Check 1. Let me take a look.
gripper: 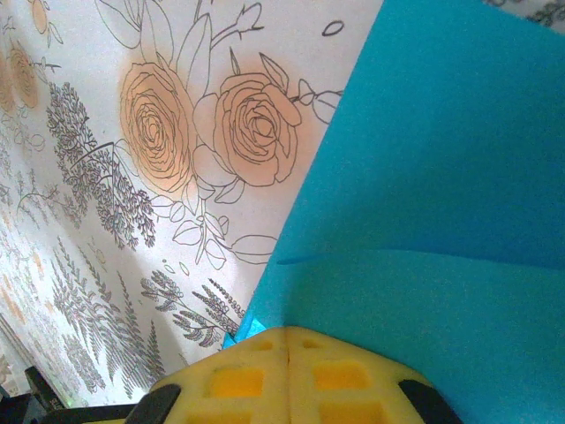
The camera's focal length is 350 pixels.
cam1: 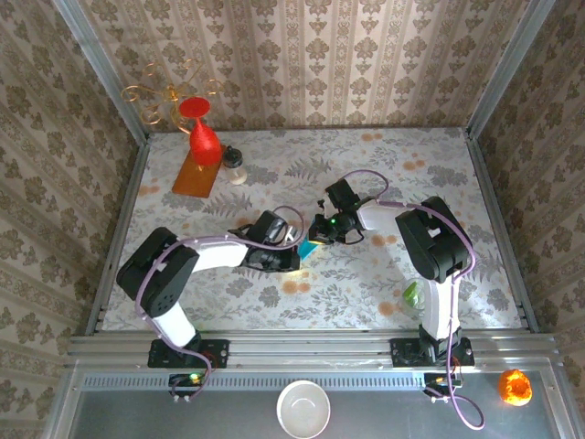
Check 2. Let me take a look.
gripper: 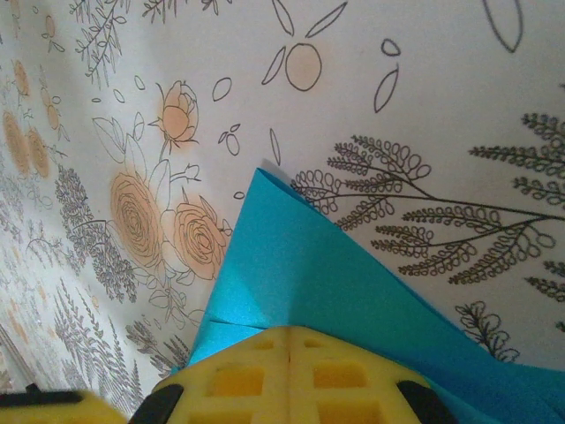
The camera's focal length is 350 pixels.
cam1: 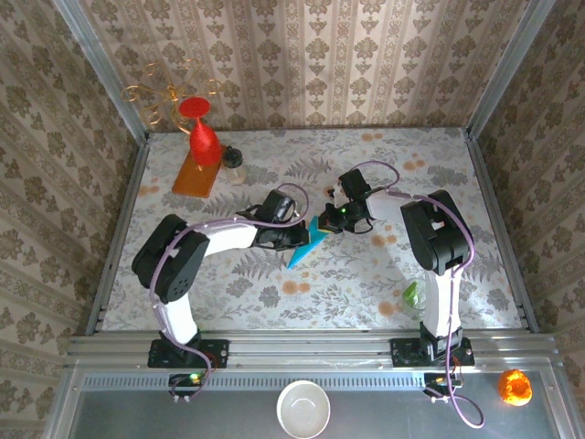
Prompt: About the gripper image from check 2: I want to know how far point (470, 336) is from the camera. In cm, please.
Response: 6.2

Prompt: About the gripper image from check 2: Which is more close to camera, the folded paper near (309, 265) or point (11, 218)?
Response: folded paper near (309, 265)

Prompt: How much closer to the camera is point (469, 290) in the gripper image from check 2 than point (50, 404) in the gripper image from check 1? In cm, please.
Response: 33.0

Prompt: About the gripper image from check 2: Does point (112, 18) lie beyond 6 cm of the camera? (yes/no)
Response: yes

